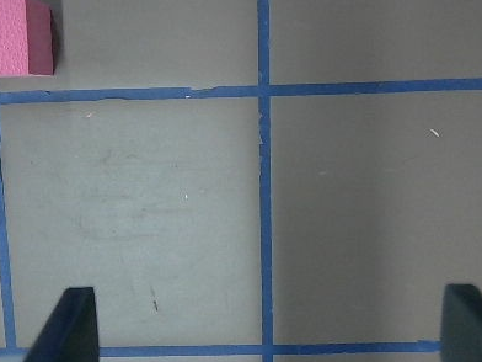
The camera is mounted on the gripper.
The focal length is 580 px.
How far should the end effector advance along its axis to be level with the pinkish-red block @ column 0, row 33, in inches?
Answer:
Approx. 11.8 in.
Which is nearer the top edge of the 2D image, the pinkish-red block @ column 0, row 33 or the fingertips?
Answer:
The pinkish-red block @ column 0, row 33 is nearer the top of the 2D image than the fingertips.
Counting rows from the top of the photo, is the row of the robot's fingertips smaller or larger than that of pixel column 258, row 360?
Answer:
The row number is smaller for the robot's fingertips.
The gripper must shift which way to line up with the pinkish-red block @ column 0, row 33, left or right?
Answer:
Should be left.
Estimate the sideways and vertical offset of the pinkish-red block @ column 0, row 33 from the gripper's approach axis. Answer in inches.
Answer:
Shift 7.6 in left and 2.8 in up.
